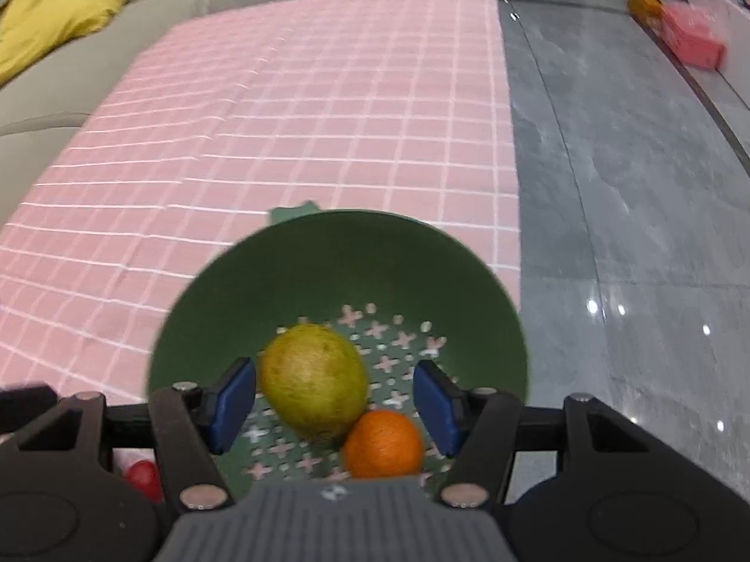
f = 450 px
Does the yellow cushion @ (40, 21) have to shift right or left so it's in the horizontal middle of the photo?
right
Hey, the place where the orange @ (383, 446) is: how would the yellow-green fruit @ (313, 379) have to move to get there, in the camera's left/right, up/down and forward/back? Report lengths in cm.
3.6 centimetres right / 3.5 centimetres down / 1.1 centimetres back
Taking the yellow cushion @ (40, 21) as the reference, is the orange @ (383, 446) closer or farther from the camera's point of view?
closer
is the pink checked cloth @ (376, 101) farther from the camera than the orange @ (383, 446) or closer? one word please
farther
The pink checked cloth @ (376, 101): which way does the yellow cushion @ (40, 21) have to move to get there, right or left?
right
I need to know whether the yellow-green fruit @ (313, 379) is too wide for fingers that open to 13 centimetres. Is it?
no
